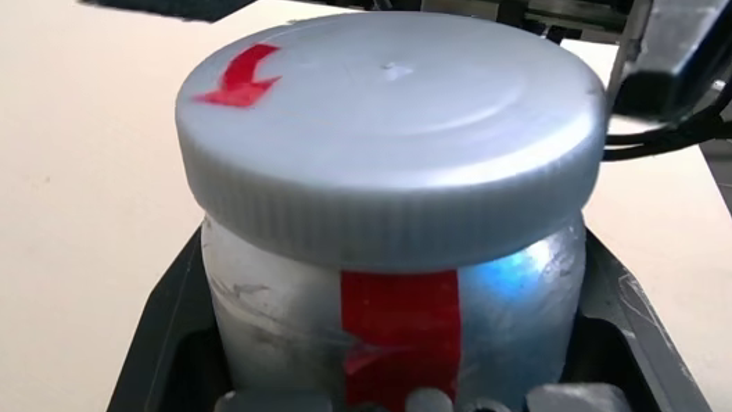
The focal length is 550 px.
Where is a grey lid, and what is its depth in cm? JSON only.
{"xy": [416, 140], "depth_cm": 7.4}
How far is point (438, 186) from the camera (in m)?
0.067
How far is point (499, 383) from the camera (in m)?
0.080
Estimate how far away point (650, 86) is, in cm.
7.3
